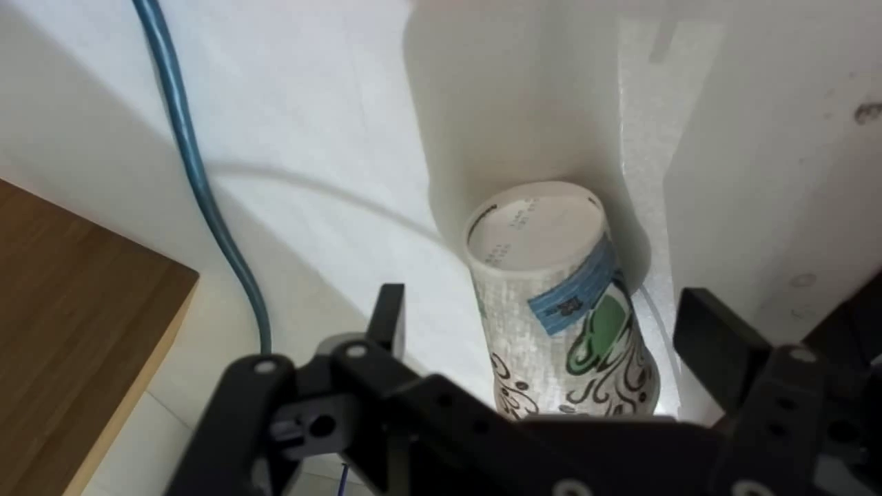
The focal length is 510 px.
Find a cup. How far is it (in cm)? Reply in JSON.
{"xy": [570, 359], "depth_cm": 21.5}
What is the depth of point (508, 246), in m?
0.206
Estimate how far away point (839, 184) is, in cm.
20.1
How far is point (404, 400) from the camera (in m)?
0.091
